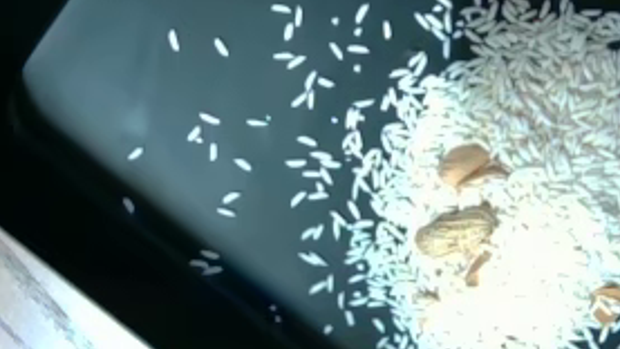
measured depth of point x=227, y=303: 25.0cm
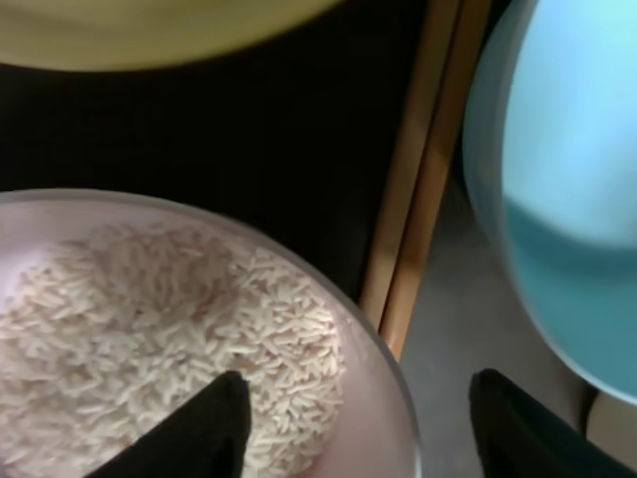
measured depth of point x=572, y=287: 11.2cm
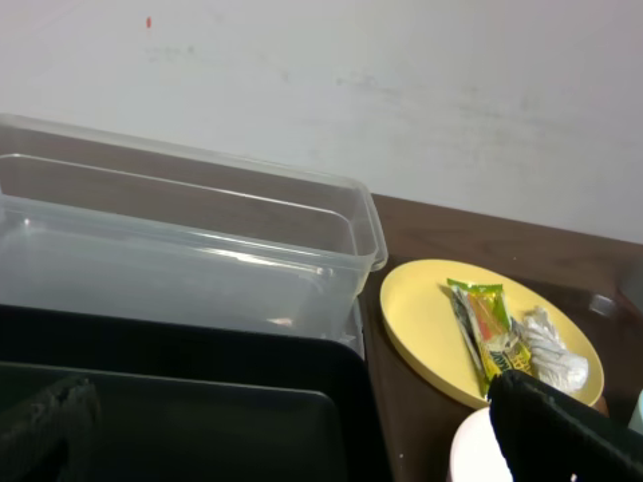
measured depth of point x=616, y=27: 52.4cm
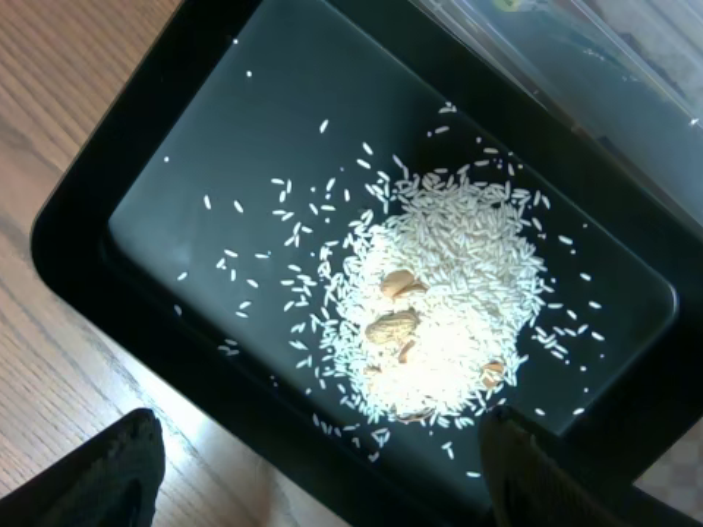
measured depth of point x=431, y=314: 23.3cm
